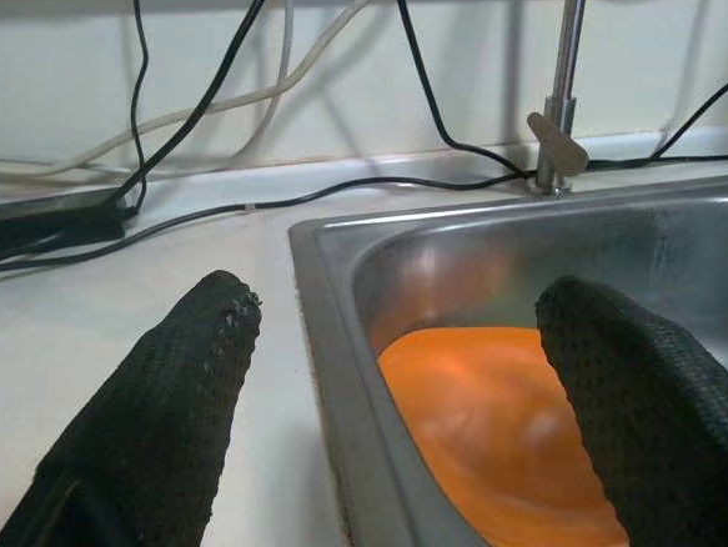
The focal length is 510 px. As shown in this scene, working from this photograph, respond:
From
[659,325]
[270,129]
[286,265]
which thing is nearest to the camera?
[659,325]

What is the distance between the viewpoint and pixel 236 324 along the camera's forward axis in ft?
0.29

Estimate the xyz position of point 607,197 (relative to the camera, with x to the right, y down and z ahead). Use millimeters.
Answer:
(228, -71, 474)

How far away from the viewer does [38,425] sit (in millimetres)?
220

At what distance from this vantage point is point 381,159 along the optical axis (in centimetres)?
50.8

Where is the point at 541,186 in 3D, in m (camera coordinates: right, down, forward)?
(0.170, -0.083, 0.485)

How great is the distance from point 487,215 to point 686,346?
0.39 metres

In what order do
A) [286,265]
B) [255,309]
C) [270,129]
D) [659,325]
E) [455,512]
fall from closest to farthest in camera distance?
1. [659,325]
2. [255,309]
3. [455,512]
4. [286,265]
5. [270,129]

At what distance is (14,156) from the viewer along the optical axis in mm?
443

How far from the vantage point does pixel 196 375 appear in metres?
0.07

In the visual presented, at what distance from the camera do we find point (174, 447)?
0.07 meters

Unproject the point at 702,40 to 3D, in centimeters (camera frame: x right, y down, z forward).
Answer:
(35.3, -24.3, 52.6)

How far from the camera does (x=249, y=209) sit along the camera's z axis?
47.0cm

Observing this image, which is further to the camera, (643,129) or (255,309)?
(643,129)

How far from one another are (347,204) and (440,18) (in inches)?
7.56

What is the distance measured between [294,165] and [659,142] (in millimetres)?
403

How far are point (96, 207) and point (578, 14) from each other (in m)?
0.43

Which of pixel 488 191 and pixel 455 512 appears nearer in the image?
pixel 455 512

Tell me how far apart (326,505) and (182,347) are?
121 mm

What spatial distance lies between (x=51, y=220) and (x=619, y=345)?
43.9 centimetres

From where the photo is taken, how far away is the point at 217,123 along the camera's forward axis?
463 mm

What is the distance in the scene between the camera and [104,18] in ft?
1.34

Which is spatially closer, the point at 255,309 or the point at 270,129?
the point at 255,309
